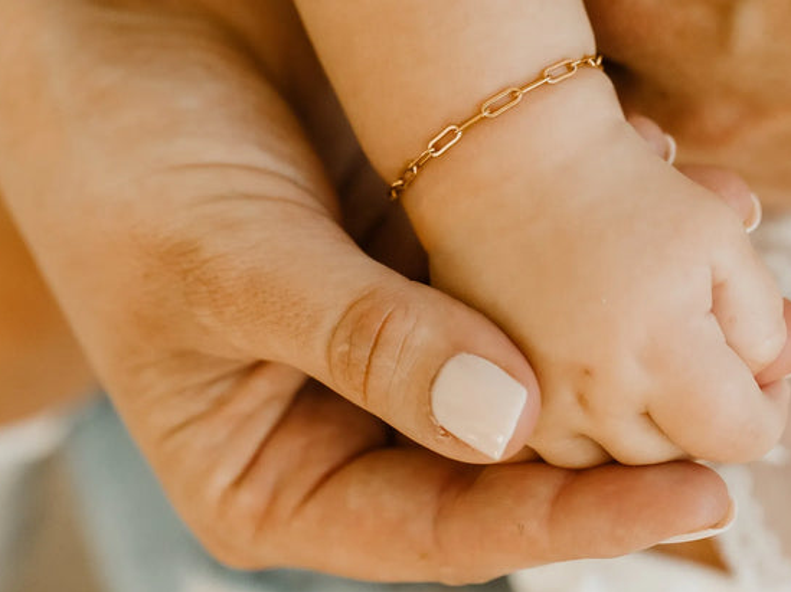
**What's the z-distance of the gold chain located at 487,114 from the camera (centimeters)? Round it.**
about 23cm

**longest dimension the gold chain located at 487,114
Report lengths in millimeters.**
about 39mm

